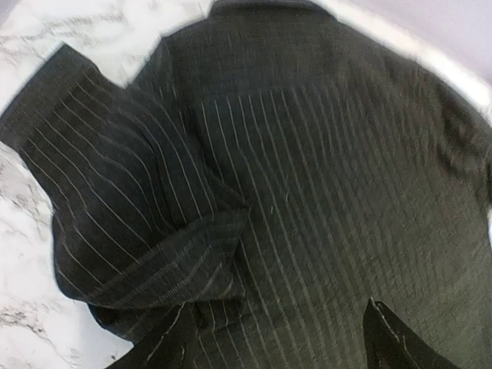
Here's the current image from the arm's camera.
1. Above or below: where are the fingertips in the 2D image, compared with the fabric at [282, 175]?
Below.
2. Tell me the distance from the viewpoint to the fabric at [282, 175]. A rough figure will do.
0.25 metres.
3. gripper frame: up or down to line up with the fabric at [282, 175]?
Down.
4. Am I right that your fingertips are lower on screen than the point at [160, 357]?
No.
